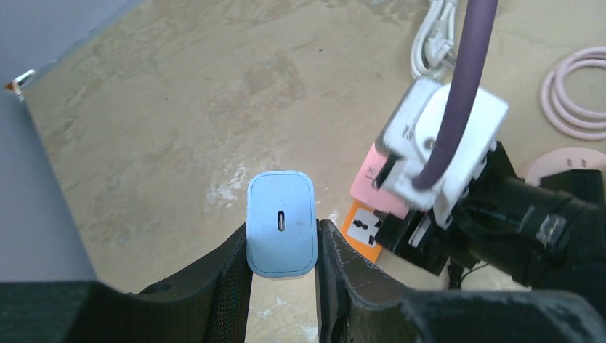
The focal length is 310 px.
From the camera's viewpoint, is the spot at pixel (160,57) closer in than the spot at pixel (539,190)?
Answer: No.
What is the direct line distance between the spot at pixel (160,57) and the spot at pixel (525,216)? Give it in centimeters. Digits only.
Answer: 50
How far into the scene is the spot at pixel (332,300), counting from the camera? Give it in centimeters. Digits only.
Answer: 10
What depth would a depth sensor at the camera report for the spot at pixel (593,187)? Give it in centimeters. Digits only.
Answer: 26
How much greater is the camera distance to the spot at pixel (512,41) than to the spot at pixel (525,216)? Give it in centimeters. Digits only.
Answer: 20
